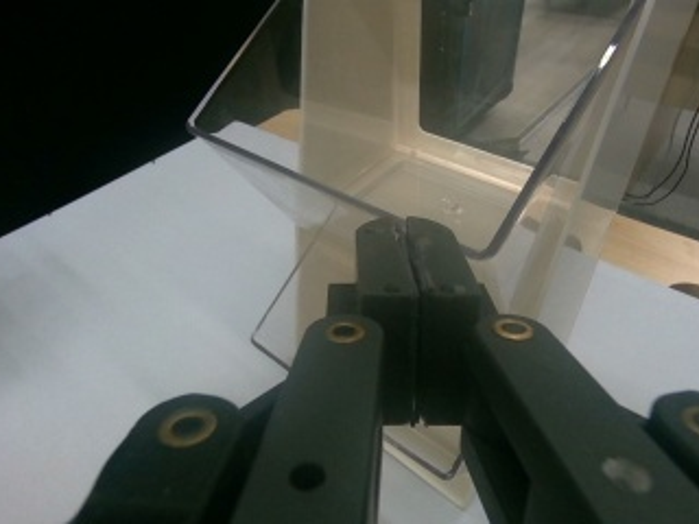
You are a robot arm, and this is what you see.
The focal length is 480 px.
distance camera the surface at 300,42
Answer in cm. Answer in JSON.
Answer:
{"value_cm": 20.6}
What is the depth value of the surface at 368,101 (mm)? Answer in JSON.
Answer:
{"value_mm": 256}
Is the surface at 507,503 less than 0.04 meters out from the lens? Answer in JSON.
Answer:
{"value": false}
